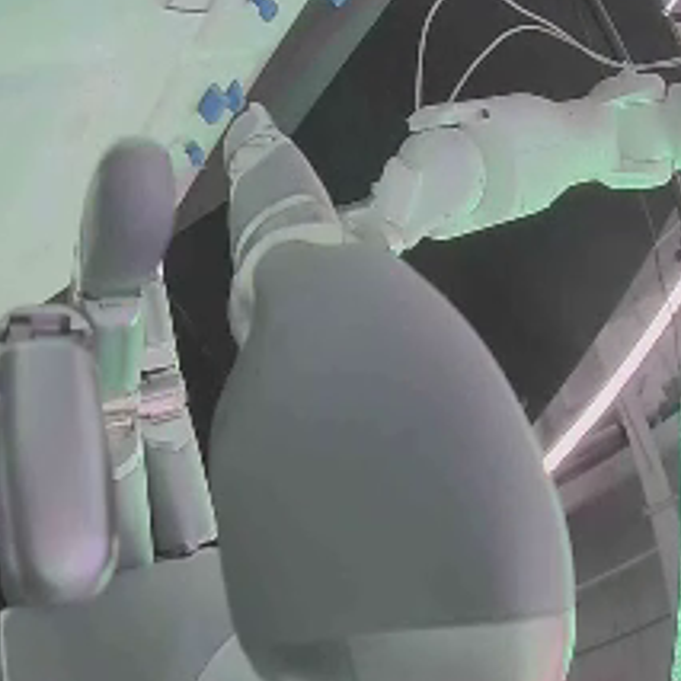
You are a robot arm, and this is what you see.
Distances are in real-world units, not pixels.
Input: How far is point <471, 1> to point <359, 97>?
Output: about 254 millimetres
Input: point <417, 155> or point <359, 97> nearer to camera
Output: point <417, 155>
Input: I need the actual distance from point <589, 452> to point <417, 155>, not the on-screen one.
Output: about 2834 millimetres
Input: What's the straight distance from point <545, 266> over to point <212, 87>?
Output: about 950 millimetres
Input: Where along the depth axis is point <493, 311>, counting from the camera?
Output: about 1105 millimetres
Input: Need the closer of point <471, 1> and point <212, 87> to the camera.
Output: point <212, 87>
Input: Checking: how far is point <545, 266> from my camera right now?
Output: about 1035 millimetres
